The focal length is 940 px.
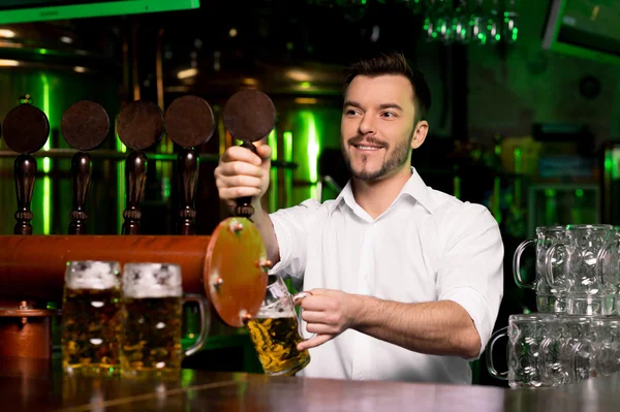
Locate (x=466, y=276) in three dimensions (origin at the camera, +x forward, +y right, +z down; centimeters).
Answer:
(223, 37, 17)

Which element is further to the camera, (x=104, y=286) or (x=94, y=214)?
(x=94, y=214)

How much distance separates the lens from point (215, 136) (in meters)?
4.39

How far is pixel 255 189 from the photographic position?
153cm

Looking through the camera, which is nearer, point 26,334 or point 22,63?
point 26,334

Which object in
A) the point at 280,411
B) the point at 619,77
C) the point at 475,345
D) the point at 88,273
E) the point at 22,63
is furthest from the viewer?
the point at 619,77

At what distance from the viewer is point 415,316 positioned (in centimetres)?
198

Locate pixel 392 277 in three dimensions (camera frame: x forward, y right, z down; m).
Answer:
(2.42, 0.21, 0.18)

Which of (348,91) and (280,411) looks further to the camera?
(348,91)

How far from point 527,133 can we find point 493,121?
1.04 feet

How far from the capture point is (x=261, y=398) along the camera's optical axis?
117 centimetres

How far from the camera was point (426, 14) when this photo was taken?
5367 millimetres

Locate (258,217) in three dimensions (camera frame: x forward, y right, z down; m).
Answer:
(2.19, -0.12, 0.03)

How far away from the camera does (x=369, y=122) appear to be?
2445 mm

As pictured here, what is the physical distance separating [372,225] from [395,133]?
0.82ft

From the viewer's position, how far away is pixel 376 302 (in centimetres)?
188

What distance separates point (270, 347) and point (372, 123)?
97cm

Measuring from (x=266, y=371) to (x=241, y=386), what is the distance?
393 mm

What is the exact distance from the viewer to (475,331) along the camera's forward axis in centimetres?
210

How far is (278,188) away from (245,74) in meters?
0.61

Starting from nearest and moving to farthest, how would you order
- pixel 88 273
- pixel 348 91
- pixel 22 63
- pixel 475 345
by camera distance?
pixel 88 273 < pixel 475 345 < pixel 348 91 < pixel 22 63

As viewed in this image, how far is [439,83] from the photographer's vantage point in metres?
8.39

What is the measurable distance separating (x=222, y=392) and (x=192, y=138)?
1.64ft
